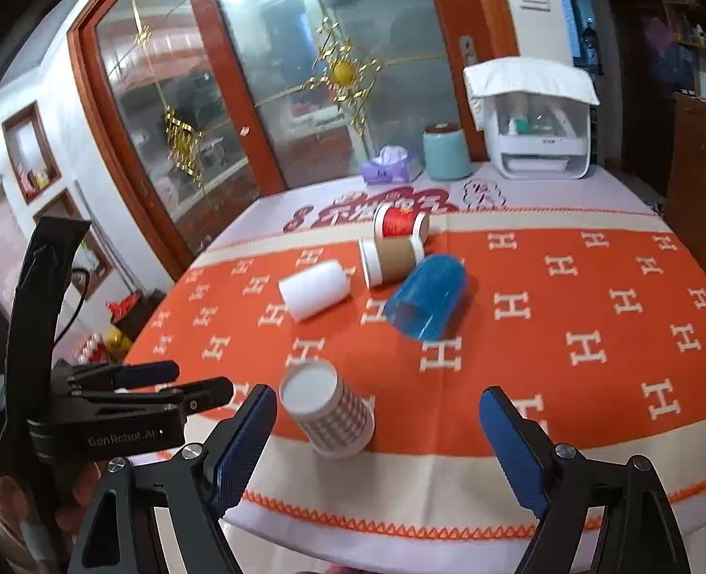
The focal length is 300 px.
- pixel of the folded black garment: not found
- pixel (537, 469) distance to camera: 63 millimeters
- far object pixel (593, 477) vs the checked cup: the checked cup
